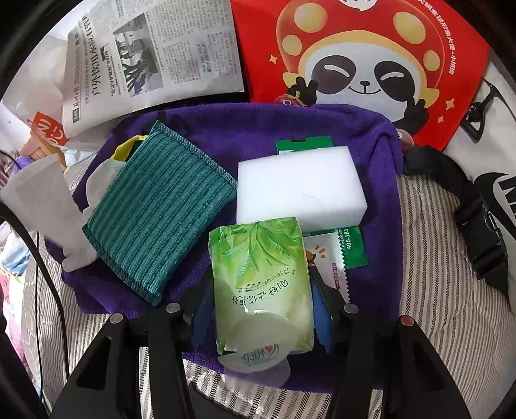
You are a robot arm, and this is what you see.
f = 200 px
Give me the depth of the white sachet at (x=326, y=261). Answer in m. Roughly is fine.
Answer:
0.12 metres
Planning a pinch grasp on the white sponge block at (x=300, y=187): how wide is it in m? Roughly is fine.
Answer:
0.05 metres
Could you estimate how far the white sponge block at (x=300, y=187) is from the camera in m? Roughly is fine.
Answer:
0.12 metres
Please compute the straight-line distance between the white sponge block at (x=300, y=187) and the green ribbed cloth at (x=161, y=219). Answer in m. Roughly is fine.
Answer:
0.10 metres
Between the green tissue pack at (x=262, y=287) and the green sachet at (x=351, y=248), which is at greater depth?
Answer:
The green sachet
